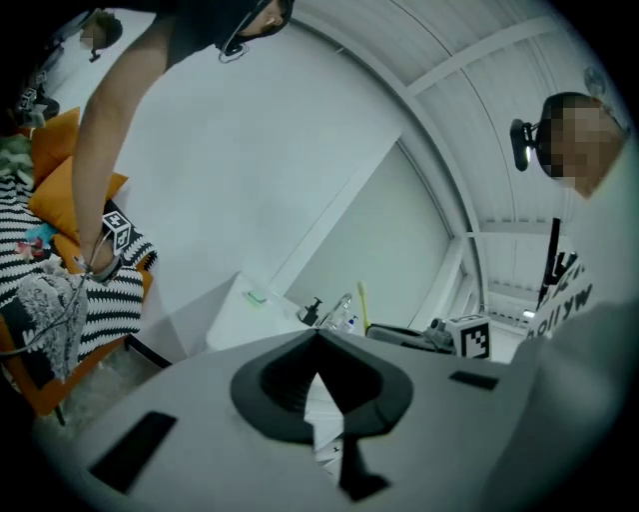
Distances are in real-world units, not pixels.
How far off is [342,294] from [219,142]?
1.20 m

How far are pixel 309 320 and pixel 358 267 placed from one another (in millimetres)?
595

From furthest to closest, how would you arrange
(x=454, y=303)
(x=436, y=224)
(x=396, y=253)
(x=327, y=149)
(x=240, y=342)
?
(x=454, y=303) → (x=436, y=224) → (x=396, y=253) → (x=327, y=149) → (x=240, y=342)

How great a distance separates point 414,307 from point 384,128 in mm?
1795

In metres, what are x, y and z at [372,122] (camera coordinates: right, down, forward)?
(0.409, -0.999, 0.872)

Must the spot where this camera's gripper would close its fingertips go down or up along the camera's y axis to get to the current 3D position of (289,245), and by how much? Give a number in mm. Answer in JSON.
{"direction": "up", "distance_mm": 106}

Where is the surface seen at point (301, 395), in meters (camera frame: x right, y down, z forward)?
(-0.011, 0.092, 0.078)

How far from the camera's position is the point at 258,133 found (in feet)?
2.02

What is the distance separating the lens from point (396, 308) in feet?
4.49

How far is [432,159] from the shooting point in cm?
117.9

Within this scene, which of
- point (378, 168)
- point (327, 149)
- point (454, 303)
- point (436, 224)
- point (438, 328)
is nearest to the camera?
point (438, 328)

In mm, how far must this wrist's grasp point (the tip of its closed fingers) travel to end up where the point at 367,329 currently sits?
140

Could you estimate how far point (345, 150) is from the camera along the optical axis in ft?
2.65

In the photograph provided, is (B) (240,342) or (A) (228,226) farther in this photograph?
(A) (228,226)

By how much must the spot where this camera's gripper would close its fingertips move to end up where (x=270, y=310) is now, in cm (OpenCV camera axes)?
(-21.5, 18.1, 50.4)

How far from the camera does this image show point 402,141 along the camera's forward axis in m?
1.18

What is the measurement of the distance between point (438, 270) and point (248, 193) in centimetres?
218.5

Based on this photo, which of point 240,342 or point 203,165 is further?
point 203,165

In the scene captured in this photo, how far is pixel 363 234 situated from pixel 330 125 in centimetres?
77.9

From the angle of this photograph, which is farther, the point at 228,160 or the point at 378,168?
the point at 378,168

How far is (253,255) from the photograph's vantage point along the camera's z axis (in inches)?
26.54

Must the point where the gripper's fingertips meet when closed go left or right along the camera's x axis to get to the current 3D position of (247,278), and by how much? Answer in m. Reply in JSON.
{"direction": "left", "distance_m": 0.337}

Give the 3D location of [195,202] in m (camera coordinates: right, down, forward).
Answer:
(-0.556, -0.243, 0.551)

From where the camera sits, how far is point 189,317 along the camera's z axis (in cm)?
57.5

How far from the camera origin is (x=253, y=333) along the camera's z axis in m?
0.35

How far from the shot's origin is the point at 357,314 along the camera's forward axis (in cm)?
117.3

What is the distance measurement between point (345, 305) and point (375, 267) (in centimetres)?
63.4
